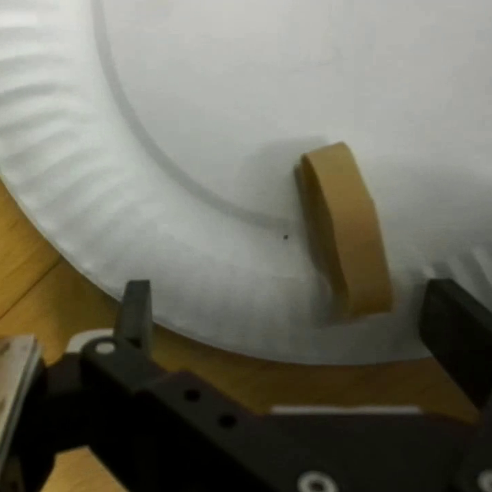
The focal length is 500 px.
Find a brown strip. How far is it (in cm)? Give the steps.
Location: (335, 197)
Endpoints: (324, 147), (364, 315)
Apparent span = sqrt((364 - 324)^2 + (315 - 147)^2) = 173 px
Actual span: about 5.3 cm
Depth = focal length * actual span / apparent span = 500 * 5.3 / 173 = 15.3 cm
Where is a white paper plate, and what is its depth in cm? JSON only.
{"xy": [150, 104], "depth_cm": 16.1}
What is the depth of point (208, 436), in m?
0.08
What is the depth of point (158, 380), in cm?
9.6
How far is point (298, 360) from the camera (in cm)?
17.2
